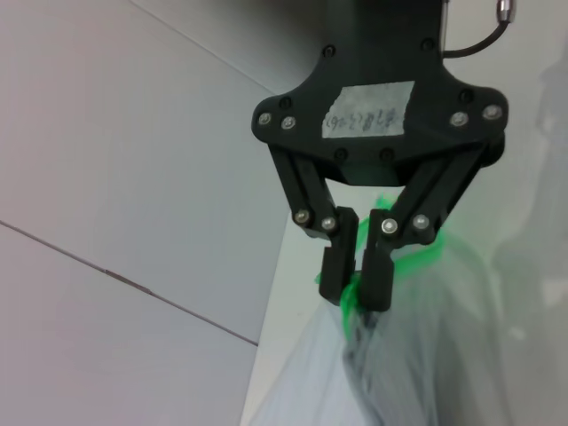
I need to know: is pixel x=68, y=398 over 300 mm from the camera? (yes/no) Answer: yes
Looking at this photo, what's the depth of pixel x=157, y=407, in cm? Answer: Somewhere near 45.6 cm.
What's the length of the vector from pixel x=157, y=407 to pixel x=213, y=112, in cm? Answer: 37.2 cm or so.
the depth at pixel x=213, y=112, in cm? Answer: The camera is 68.6 cm from pixel x=213, y=112.
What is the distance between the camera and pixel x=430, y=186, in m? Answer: The depth is 0.156 m.
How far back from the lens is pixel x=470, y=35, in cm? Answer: Around 45.9 cm.
